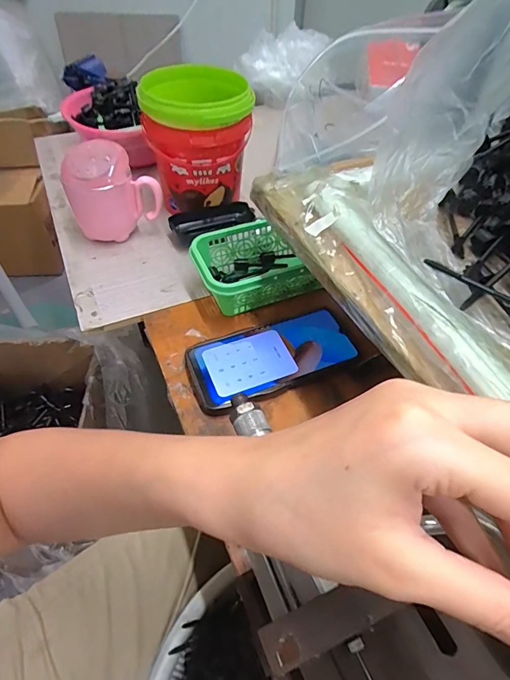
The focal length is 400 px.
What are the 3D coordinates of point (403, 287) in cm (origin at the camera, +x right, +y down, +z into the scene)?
(9.5, -3.4, 25.5)

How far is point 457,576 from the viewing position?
120 millimetres

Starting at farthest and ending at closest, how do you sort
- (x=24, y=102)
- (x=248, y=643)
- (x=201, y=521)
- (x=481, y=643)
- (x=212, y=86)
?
(x=24, y=102)
(x=212, y=86)
(x=248, y=643)
(x=481, y=643)
(x=201, y=521)

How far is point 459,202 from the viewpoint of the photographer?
1.071 ft

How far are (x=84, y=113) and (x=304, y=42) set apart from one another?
18.30 inches

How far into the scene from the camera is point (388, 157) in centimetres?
24.4

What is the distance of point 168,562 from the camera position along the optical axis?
427mm

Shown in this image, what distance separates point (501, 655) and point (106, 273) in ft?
1.59

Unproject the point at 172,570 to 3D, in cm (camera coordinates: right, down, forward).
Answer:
(-8.8, 24.6, 42.4)

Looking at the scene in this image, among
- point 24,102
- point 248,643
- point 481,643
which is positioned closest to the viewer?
point 481,643

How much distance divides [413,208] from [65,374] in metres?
0.73

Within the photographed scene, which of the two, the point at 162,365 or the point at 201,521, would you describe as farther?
the point at 162,365

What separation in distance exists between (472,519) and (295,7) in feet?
5.93

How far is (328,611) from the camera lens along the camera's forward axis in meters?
0.18

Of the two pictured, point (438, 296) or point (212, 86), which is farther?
point (212, 86)

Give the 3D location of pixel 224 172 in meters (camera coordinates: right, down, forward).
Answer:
(-0.039, -0.212, 0.501)

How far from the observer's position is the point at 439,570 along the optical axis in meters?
0.12

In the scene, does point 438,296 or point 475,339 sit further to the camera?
point 438,296

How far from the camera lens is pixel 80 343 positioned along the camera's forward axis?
75.1cm

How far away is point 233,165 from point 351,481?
0.47 m

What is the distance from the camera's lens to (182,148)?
463 millimetres

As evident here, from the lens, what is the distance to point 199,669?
40.1cm

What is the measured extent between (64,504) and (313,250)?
23.5cm
